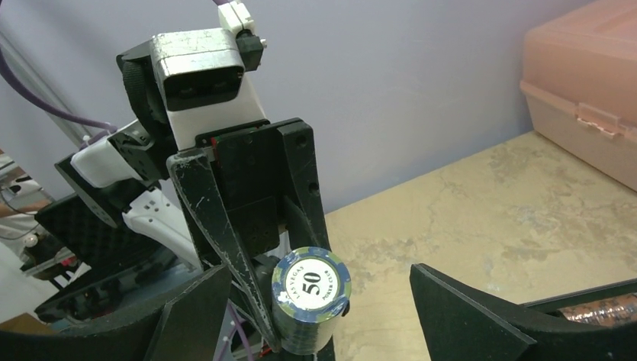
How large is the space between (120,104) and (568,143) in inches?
33.28

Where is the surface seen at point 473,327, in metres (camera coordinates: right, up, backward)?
(0.040, -0.038, -0.084)

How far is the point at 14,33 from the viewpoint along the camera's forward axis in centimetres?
58.9

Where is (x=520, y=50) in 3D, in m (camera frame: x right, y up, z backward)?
(0.400, 0.257, -0.644)

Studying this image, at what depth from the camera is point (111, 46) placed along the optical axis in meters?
0.606

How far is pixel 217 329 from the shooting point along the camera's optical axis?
0.408 ft

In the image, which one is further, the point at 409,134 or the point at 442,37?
the point at 409,134

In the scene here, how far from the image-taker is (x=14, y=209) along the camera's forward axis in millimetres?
969

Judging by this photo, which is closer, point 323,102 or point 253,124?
point 253,124

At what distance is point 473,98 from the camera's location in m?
0.687

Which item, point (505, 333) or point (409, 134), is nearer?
point (505, 333)

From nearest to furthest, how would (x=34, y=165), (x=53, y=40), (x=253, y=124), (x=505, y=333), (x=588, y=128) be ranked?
1. (x=505, y=333)
2. (x=253, y=124)
3. (x=588, y=128)
4. (x=53, y=40)
5. (x=34, y=165)

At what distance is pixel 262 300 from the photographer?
19.1 cm

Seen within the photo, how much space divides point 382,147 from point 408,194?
11.8 cm

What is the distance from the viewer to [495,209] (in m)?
0.571

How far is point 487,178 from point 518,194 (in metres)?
0.075

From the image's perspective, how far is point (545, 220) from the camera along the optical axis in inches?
20.06

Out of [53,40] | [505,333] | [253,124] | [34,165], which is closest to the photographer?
[505,333]

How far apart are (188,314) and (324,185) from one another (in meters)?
0.682

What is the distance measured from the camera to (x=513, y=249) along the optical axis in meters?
0.495

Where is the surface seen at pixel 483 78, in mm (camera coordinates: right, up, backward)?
(337, 207, -668)

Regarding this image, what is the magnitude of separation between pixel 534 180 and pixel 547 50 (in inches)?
8.72

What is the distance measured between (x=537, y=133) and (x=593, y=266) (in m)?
0.346
